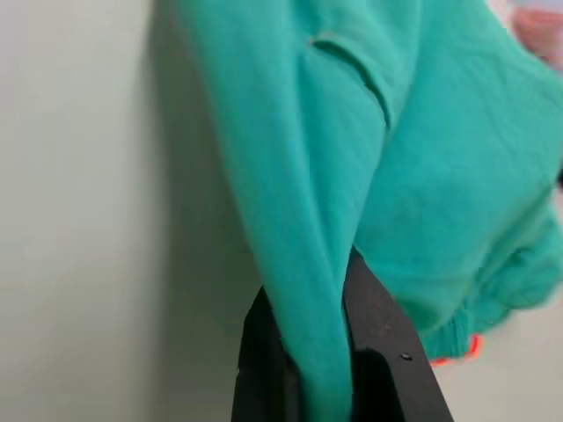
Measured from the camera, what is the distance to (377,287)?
0.225 ft

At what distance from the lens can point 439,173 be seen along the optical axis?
4.30 inches

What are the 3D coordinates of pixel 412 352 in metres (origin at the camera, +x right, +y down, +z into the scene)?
(0.023, 0.024, 0.060)

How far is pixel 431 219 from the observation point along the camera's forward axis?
107 millimetres

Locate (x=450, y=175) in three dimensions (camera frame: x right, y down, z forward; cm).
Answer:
(5.5, -1.2, 11.0)

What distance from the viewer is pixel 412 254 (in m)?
0.107

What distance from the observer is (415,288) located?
0.345 feet

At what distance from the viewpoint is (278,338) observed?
0.062 m

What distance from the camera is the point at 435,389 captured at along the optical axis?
5.7 cm

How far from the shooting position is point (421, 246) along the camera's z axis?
10.7 cm

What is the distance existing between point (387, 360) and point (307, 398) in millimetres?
15

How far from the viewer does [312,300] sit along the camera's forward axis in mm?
63

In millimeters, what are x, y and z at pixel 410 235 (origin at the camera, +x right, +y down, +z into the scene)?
(41, 7, 107)
